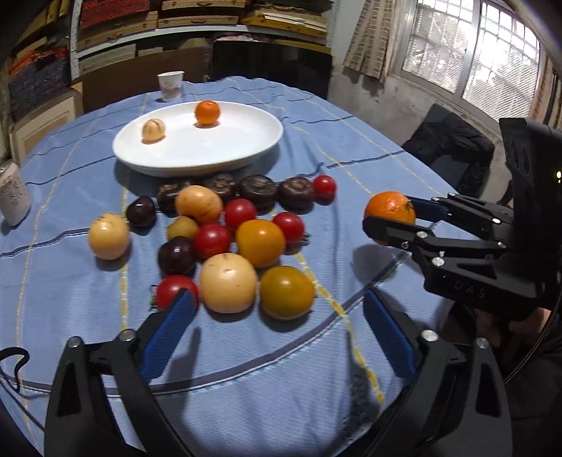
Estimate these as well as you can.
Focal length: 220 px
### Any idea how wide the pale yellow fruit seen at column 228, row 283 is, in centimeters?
approximately 3.9 centimeters

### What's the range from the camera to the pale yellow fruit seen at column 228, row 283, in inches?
approximately 5.1 inches

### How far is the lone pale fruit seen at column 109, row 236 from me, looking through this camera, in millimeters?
approximately 137 millimeters

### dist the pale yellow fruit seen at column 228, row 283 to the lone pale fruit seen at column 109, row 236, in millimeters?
approximately 110 millimeters

